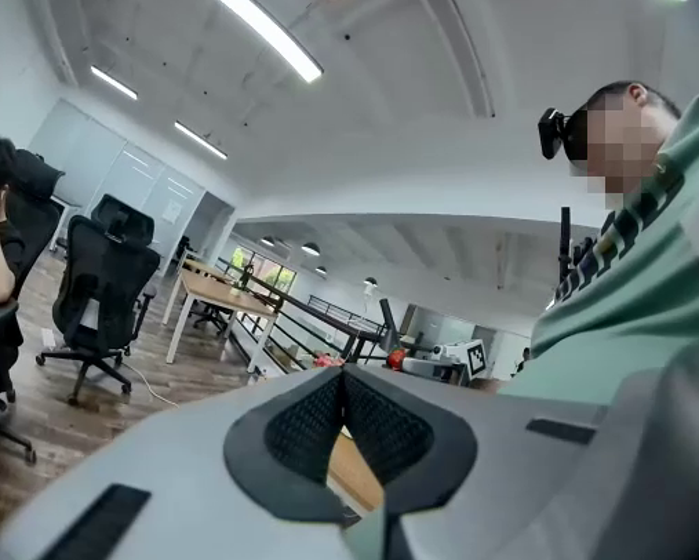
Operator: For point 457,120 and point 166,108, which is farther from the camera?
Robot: Point 166,108.
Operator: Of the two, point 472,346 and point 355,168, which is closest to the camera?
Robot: Point 472,346.
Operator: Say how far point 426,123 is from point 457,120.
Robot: 1.3 feet.
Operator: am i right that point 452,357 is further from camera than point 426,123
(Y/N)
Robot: N.
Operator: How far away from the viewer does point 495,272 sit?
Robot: 15.9 feet.
